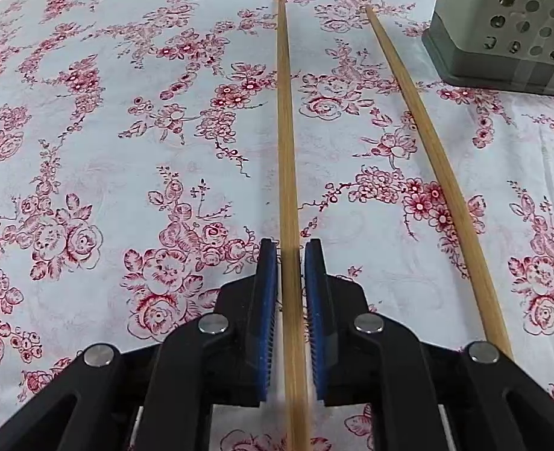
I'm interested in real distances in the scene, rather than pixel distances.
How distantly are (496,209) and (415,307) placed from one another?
0.201 feet

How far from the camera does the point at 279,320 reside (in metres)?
0.123

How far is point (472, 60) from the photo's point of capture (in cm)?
17.2

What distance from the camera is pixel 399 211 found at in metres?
0.144

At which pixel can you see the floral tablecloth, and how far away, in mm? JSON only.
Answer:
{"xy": [49, 128], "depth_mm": 164}

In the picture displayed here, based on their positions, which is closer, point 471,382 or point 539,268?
point 471,382

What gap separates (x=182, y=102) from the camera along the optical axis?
0.172m

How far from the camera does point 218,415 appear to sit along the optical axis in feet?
0.350

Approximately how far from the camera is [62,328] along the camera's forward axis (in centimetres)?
11.7

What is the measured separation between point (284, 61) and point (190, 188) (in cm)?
9.3

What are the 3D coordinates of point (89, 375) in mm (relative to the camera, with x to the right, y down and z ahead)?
(-38, 32, 65)

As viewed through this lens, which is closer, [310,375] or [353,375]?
[353,375]

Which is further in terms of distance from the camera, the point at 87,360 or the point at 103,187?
the point at 103,187

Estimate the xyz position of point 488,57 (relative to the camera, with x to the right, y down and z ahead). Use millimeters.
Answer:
(119, -90, 168)

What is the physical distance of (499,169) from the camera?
15.4 cm

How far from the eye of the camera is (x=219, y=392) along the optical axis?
72 millimetres

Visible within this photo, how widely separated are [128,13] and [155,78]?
0.276 feet

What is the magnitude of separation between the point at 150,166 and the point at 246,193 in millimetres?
45

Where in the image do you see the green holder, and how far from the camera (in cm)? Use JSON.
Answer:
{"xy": [544, 7], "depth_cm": 13.2}
